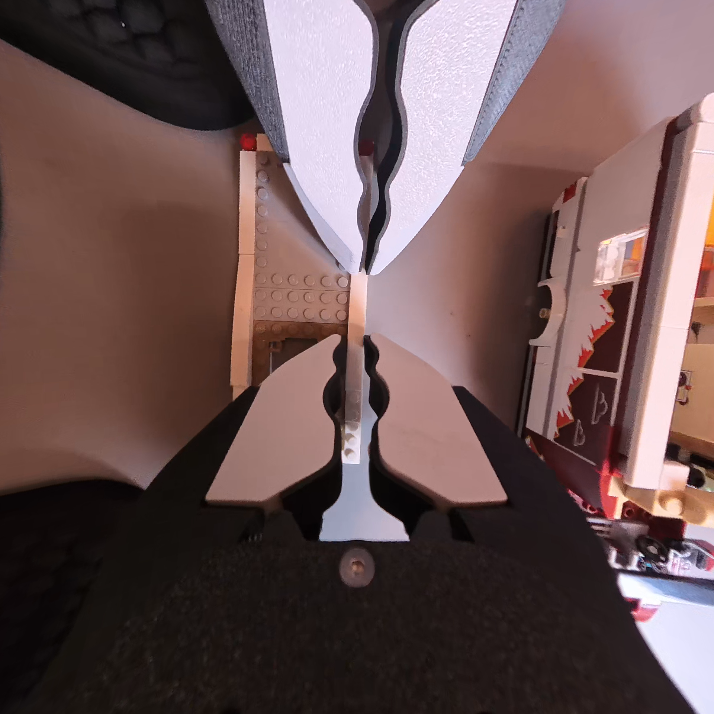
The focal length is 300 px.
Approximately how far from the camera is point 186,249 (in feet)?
0.506

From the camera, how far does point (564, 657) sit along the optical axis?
0.133 feet

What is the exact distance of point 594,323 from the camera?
4.37 inches

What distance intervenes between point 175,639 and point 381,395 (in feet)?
0.226

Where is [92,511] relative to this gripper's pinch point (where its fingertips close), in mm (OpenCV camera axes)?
(-131, 85, 5)

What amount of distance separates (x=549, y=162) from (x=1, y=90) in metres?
0.274

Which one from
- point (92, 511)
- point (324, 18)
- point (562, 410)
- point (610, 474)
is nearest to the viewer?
point (324, 18)

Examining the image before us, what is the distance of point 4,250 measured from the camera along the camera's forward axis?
0.509ft

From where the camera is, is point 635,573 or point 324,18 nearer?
point 324,18

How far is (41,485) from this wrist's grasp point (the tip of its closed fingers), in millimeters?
191

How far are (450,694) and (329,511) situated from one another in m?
0.135

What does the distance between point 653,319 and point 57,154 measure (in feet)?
0.863

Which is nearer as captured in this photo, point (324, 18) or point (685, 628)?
point (324, 18)

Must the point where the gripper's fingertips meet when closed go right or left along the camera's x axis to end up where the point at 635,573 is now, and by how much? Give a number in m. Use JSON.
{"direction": "right", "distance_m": 0.093}

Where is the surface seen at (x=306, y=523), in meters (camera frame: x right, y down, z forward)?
(-0.012, 0.041, 0.073)

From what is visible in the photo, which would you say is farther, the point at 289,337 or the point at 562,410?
the point at 289,337

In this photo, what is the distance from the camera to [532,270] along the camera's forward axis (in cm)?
15.2

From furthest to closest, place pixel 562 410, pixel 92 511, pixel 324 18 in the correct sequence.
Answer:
pixel 92 511, pixel 562 410, pixel 324 18

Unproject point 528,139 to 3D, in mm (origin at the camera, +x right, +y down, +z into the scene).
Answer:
(84, -107, 147)

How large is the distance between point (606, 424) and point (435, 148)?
10.7 cm

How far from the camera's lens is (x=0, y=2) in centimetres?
13.0

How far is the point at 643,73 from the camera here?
0.469 ft

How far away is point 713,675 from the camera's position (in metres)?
0.165

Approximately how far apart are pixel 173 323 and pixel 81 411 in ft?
0.230

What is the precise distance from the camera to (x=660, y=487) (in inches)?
3.53

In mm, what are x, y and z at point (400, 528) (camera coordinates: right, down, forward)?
(24, 93, 163)

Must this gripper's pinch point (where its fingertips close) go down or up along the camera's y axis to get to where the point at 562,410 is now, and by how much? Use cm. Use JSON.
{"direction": "down", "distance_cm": 3.0}
